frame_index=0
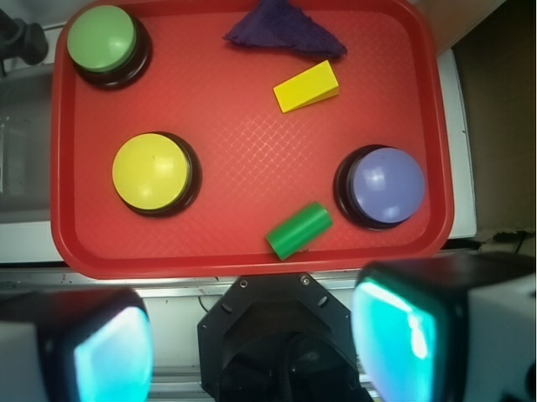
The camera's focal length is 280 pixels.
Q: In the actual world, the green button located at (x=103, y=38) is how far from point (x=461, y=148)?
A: 38.6 cm
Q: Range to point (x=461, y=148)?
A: 28.8 cm
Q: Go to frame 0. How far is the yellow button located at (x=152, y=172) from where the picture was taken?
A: 24.4 cm
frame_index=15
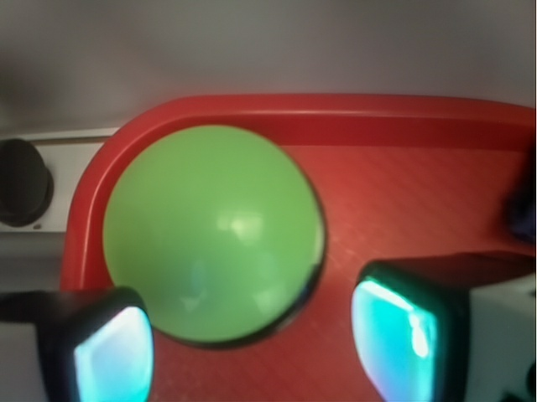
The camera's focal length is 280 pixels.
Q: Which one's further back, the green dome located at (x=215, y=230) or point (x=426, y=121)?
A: point (x=426, y=121)
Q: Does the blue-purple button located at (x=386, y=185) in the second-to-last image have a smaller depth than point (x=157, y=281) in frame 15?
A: no
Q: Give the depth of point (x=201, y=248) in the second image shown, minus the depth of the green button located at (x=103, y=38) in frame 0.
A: -16.7 cm
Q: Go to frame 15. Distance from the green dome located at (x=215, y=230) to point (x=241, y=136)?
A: 3.4 cm
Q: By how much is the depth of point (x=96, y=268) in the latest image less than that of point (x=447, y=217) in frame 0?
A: 16.1 cm
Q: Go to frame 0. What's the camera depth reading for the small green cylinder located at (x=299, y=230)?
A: 25.4 cm
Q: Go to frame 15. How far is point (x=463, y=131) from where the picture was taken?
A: 12.1 cm
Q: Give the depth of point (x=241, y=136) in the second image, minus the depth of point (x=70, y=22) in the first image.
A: -17.6 cm
